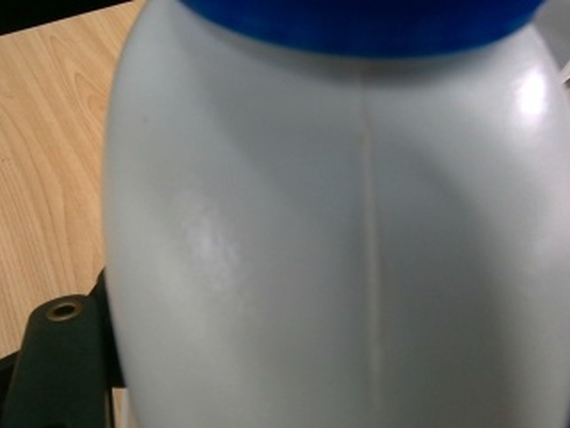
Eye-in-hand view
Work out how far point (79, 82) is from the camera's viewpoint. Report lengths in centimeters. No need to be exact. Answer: Roughly 34 centimeters.
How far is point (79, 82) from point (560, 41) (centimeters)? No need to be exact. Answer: ~144 centimeters
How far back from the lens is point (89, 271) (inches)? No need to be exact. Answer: I'd say 9 inches.
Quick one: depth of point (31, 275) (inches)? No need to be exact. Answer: The depth is 9 inches.
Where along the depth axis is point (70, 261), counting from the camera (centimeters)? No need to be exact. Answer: 24 centimeters.
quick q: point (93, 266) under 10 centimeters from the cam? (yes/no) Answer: No.
